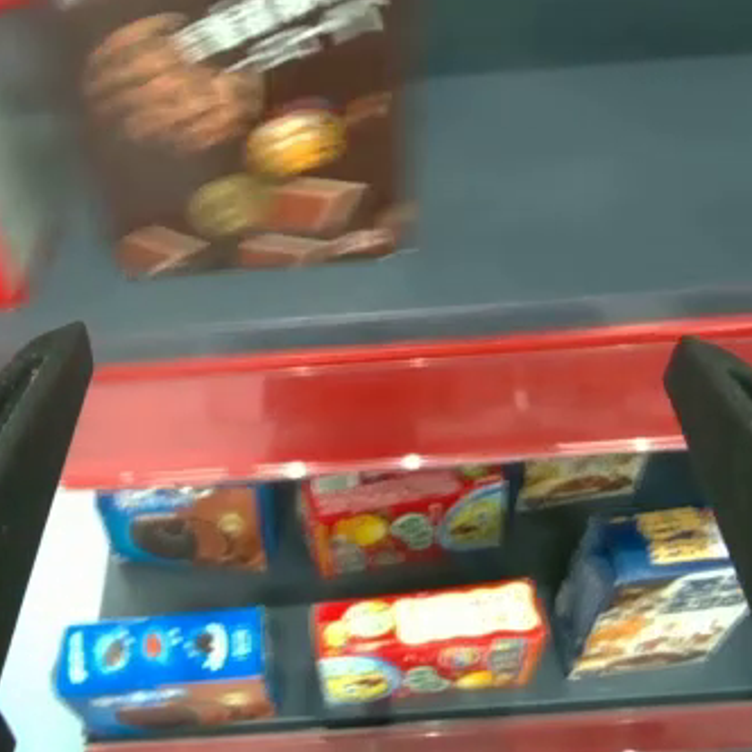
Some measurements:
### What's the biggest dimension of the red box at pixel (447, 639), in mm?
137 mm.

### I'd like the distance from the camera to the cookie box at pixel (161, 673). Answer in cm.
43.4 cm.

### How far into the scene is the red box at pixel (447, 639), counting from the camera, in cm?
44.3 cm.

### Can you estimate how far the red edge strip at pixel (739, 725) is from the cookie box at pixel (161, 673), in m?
0.378 m.

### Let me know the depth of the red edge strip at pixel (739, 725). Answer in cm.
48.5 cm.

